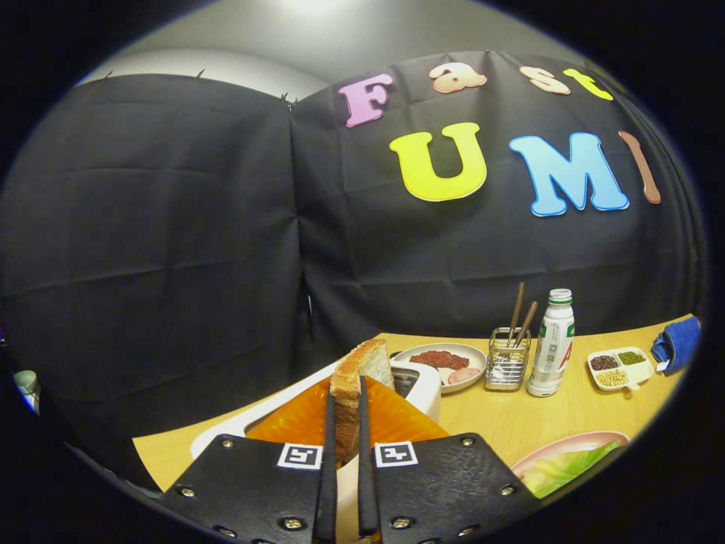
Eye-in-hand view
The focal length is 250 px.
What is the depth value of the green cap at [560, 301]? (Unit: mm)
272mm
How much more distant from the viewpoint is point [343, 344] than point [527, 376]? (Unit: mm)
587mm
Point [515, 415] vs point [495, 210]: is the first one farther from the camera? Return a boolean.
False
Is point [480, 373] nearer to the point the photo was taken from than point [311, 214]? Return a boolean.
True
Checking: how far is point [497, 406] from the green cap at [560, 301]? (Unit: mm)
218mm
Kindly provide the distance between point [343, 344] and point [311, 214]. (Unit: mm)
616mm
From the camera, how far is point [497, 406]? (Unit: mm)
306mm
